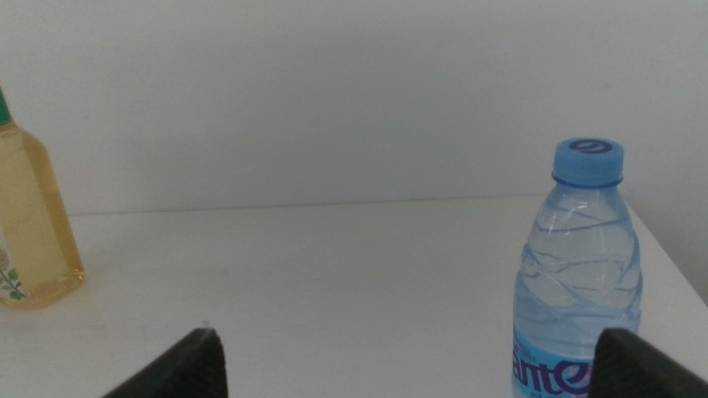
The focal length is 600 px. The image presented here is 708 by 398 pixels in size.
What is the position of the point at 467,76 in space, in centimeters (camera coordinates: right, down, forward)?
(11.1, -12.0, 58.6)

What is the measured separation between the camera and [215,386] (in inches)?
4.34

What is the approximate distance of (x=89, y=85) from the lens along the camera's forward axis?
61.7 cm

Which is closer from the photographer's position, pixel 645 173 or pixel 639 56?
pixel 639 56

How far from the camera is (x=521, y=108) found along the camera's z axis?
0.595 m

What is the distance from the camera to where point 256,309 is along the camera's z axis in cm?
46.3

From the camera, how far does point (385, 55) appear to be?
58.3cm

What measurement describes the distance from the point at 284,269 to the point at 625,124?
36.5 cm

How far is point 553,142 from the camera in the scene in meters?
0.608

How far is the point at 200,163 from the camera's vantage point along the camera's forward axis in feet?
2.120

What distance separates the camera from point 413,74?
0.589m

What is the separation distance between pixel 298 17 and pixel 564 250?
38.1 centimetres

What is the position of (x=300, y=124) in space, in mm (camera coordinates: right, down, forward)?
(-55, -77, 620)

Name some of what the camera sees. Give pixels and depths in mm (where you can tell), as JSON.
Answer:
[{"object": "water bottle", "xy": [576, 293]}, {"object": "yellow bottle", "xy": [0, 202], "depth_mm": 468}]

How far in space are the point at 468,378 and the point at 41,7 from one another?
0.516 meters

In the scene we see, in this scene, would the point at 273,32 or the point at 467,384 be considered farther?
the point at 273,32

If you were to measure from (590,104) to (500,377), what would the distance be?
325 millimetres
